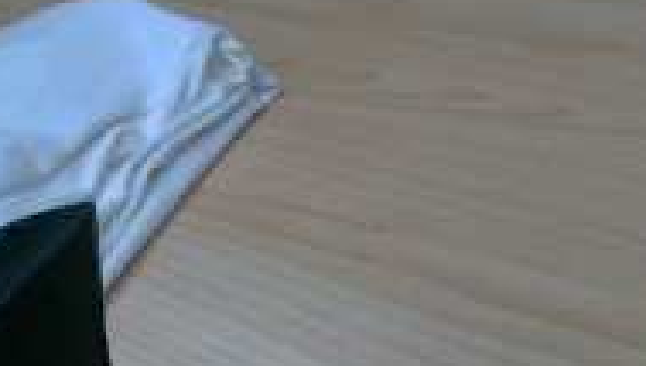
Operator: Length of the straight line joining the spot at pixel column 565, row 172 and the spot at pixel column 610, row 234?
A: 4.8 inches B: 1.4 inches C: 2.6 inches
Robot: B
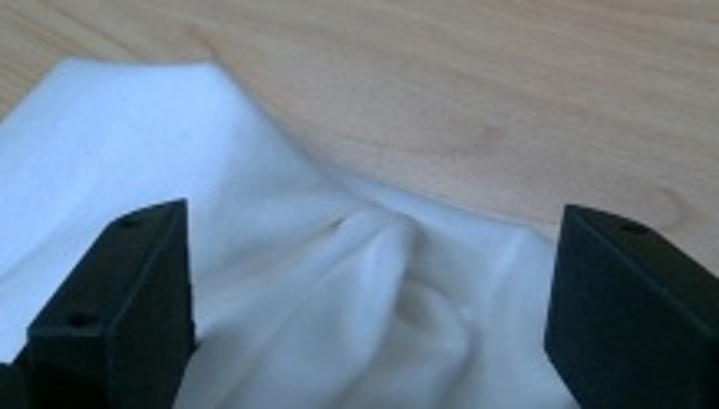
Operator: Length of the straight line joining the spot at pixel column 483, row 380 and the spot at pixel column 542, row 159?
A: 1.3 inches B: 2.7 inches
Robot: B
